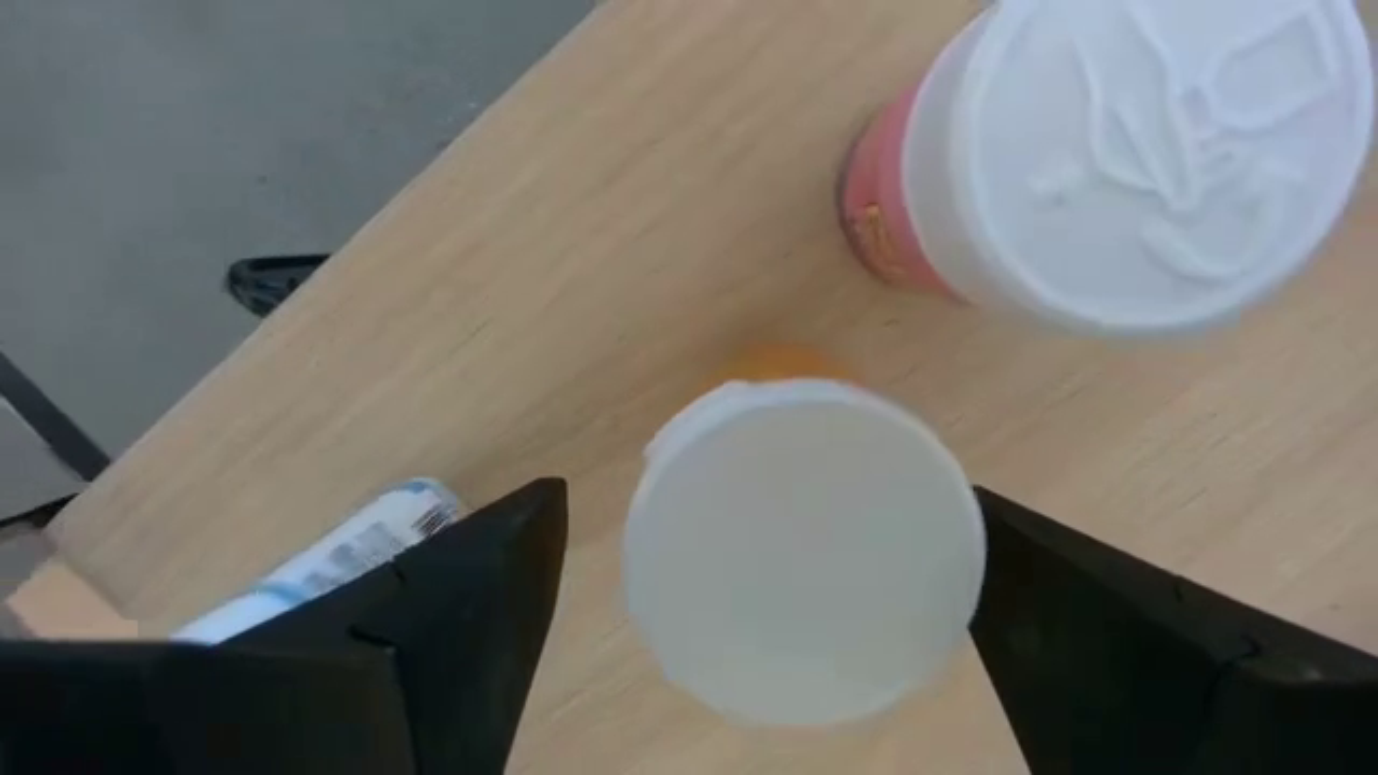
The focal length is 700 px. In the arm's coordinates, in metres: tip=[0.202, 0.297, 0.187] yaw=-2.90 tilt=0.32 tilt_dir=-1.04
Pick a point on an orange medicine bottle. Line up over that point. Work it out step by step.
Orange medicine bottle: pixel (797, 550)
Going straight down, the gripper lands at: (759, 515)
Offset right in the image: about 0.005 m
Offset up in the image: about 0.002 m
Image right, in the arm's axes = (cos(yaw), sin(yaw)) = (cos(-2.90), sin(-2.90)) = (-0.971, -0.239)
Image up, in the arm's axes = (-sin(yaw), cos(yaw)) = (0.239, -0.971)
Move = offset right * image right + offset up * image up = 0.005 * (-0.971, -0.239) + 0.002 * (0.239, -0.971) = (-0.004, -0.003) m
Target = tip + move = (0.202, 0.297) + (-0.004, -0.003) = (0.198, 0.294) m
Distance to move = sqrt((-0.004)^2 + (-0.003)^2) = 0.005 m
Lined up to begin with (within 0.02 m)? 0.005 < 0.02, so yes
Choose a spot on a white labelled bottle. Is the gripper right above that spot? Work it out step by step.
White labelled bottle: pixel (324, 562)
Going straight down, the gripper lands at: (759, 515)
Offset right in the image: about -0.069 m
Offset up in the image: about -0.007 m
Image right, in the arm's axes = (cos(yaw), sin(yaw)) = (cos(-2.90), sin(-2.90)) = (-0.971, -0.239)
Image up, in the arm's axes = (-sin(yaw), cos(yaw)) = (0.239, -0.971)
Move = offset right * image right + offset up * image up = -0.069 * (-0.971, -0.239) + (-0.007) * (0.239, -0.971) = (0.065, 0.023) m
Target = tip + move = (0.202, 0.297) + (0.065, 0.023) = (0.267, 0.320) m
Distance to move = sqrt(0.065^2 + 0.023^2) = 0.069 m
Lined up (within 0.02 m)? 0.069 >= 0.02, so no
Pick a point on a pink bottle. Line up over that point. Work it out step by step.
Pink bottle: pixel (1122, 149)
Going straight down, the gripper lands at: (759, 515)
Offset right in the image: about 0.035 m
Offset up in the image: about 0.044 m
Image right, in the arm's axes = (cos(yaw), sin(yaw)) = (cos(-2.90), sin(-2.90)) = (-0.971, -0.239)
Image up, in the arm's axes = (-sin(yaw), cos(yaw)) = (0.239, -0.971)
Move = offset right * image right + offset up * image up = 0.035 * (-0.971, -0.239) + 0.044 * (0.239, -0.971) = (-0.023, -0.051) m
Target = tip + move = (0.202, 0.297) + (-0.023, -0.051) = (0.179, 0.246) m
Distance to move = sqrt((-0.023)^2 + (-0.051)^2) = 0.056 m
Lined up to begin with (within 0.02 m)? 0.056 >= 0.02, so no
